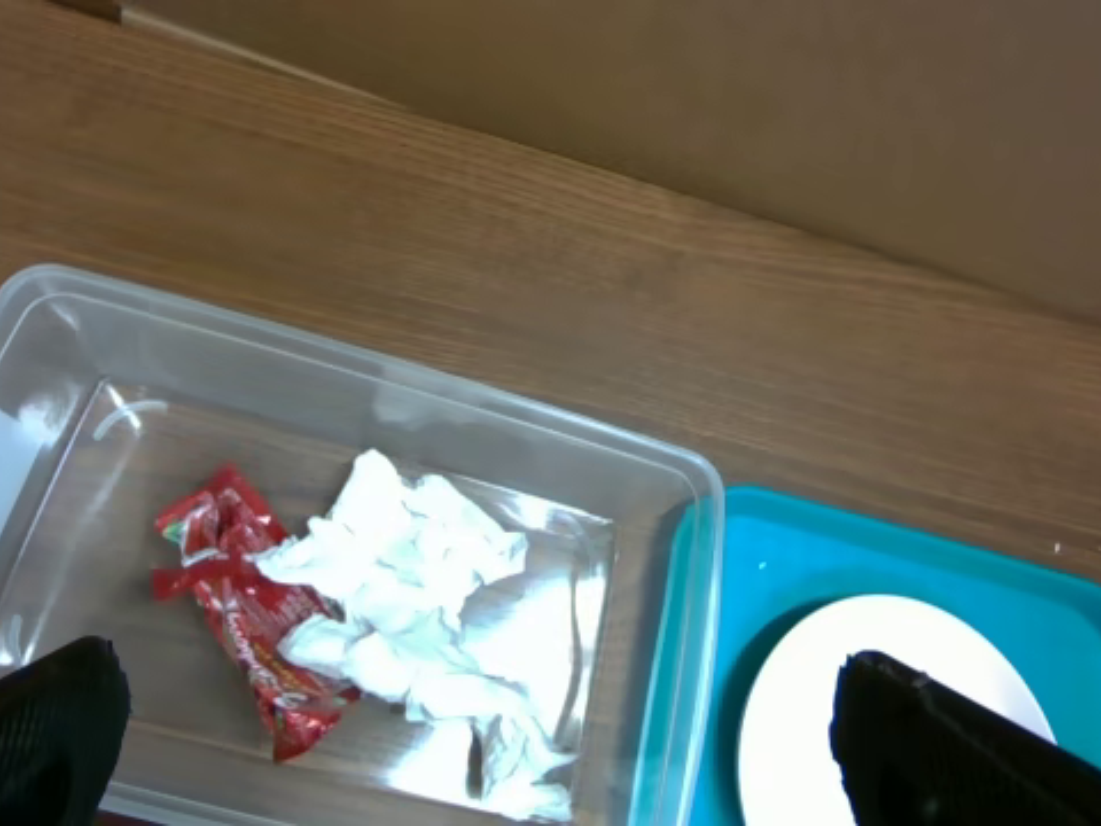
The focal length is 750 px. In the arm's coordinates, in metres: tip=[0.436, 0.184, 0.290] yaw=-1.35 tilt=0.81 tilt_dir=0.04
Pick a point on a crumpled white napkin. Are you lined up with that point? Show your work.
Crumpled white napkin: pixel (411, 572)
Spot straight below the gripper: (370, 677)
Offset right in the image ≈ 0.018 m
Offset up in the image ≈ 0.050 m
Image right, in the arm's axes = (cos(yaw), sin(yaw)) = (cos(-1.35), sin(-1.35)) = (0.219, -0.976)
Image up, in the arm's axes = (-sin(yaw), cos(yaw)) = (0.976, 0.219)
Move = offset right * image right + offset up * image up = 0.018 * (0.219, -0.976) + 0.050 * (0.976, 0.219) = (0.053, -0.007) m
New position = tip + move = (0.436, 0.184) + (0.053, -0.007) = (0.489, 0.177) m
Length of the move = sqrt(0.053^2 + (-0.007)^2) = 0.053 m
Lined up (within 0.02 m)? 0.053 >= 0.02, so no
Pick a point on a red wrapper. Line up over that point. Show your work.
Red wrapper: pixel (241, 609)
Spot straight below the gripper: (370, 677)
Offset right in the image ≈ -0.059 m
Offset up in the image ≈ 0.029 m
Image right, in the arm's axes = (cos(yaw), sin(yaw)) = (cos(-1.35), sin(-1.35)) = (0.219, -0.976)
Image up, in the arm's axes = (-sin(yaw), cos(yaw)) = (0.976, 0.219)
Move = offset right * image right + offset up * image up = -0.059 * (0.219, -0.976) + 0.029 * (0.976, 0.219) = (0.015, 0.064) m
New position = tip + move = (0.436, 0.184) + (0.015, 0.064) = (0.451, 0.248) m
Length of the move = sqrt(0.015^2 + 0.064^2) = 0.066 m
Lined up before moving (within 0.02 m)? 0.066 >= 0.02, so no
